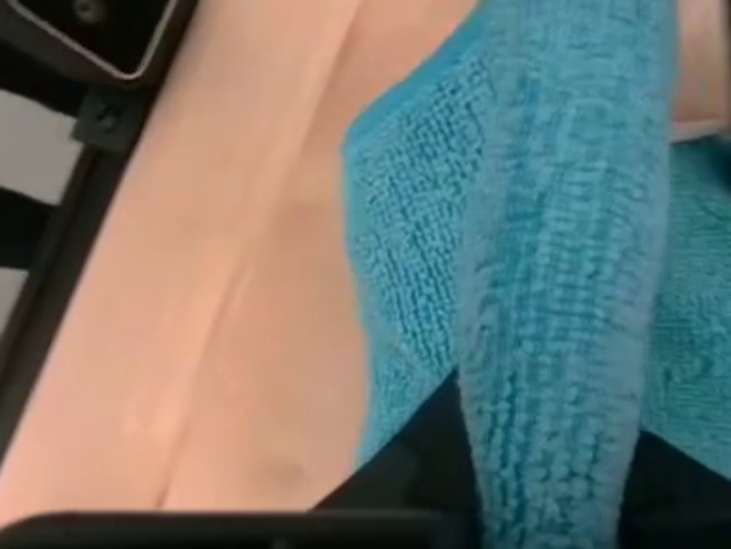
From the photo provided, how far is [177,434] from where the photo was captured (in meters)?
0.175

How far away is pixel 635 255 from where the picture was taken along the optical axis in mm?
69

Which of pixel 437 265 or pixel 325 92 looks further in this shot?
pixel 325 92

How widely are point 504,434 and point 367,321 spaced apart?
69 mm

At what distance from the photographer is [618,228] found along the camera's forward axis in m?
0.069

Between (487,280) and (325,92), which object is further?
(325,92)

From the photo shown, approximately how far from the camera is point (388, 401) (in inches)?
5.06

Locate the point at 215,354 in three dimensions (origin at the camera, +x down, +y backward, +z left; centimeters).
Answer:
(2.2, -17.6, 4.0)

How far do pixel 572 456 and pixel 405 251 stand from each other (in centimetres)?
6.8

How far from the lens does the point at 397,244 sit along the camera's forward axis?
12.7 centimetres

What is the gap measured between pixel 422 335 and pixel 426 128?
0.042 metres

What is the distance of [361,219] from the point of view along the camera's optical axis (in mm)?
134

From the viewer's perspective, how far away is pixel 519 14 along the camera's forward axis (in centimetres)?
8.0

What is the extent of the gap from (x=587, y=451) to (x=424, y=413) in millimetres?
23

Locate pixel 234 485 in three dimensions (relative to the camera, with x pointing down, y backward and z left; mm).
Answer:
(55, -165, 33)

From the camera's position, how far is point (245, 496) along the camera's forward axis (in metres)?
0.163

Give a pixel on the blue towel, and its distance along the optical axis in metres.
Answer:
[562,367], 0.066 metres

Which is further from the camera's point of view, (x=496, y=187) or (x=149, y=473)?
(x=149, y=473)
